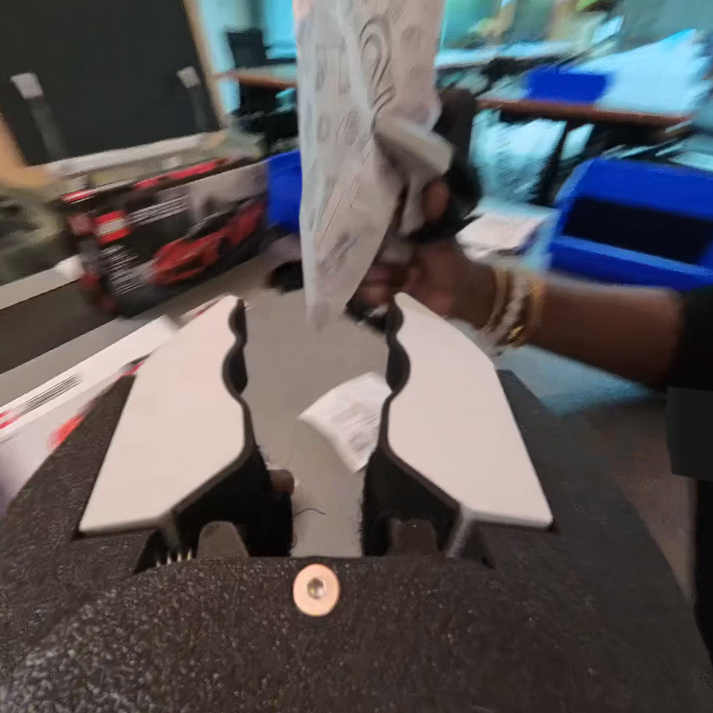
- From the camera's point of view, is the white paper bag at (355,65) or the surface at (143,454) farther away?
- the white paper bag at (355,65)
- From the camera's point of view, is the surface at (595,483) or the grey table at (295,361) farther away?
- the grey table at (295,361)
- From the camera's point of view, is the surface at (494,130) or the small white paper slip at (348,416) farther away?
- the surface at (494,130)
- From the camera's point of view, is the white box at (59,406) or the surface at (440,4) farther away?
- the white box at (59,406)
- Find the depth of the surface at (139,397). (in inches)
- 3.2in
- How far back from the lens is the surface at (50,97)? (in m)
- 0.365m
